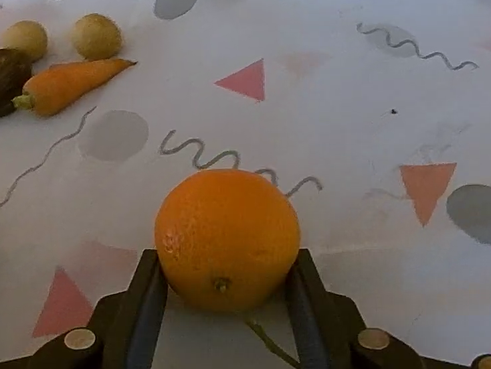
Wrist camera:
Question: which is nearer, the orange @ (227, 232) or the small yellow round fruit @ (97, 38)
Answer: The orange is in front.

Question: Would the orange @ (227, 232) make it through a 1.7 cm-wide passage?
Answer: No.

Question: If you measured straight from the small yellow round fruit @ (97, 38) to the orange @ (227, 232) with a ruler, what would you get?
Answer: Just about 14.7 cm.

